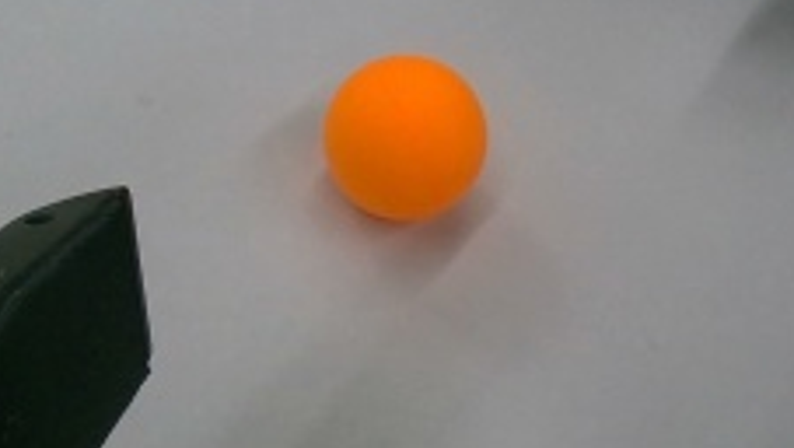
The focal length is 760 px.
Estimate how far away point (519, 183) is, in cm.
21.5
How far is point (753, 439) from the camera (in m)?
0.185
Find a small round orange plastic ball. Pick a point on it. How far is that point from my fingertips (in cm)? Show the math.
Where the fingertips would meet: pixel (505, 216), depth ≈ 11.2 cm
Small round orange plastic ball: pixel (403, 124), depth ≈ 17.3 cm
Forward = object depth - fingertip depth = 17.3 - 11.2 = 6.1 cm
Right of the fingertips ≈ -1.7 cm
Down from the fingertips ≈ -2.0 cm
Straight-line distance = √(forward² + right² + down²) = √(6.1² + (-1.7)² + (-2.0)²) = 6.6 cm
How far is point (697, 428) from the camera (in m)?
0.183
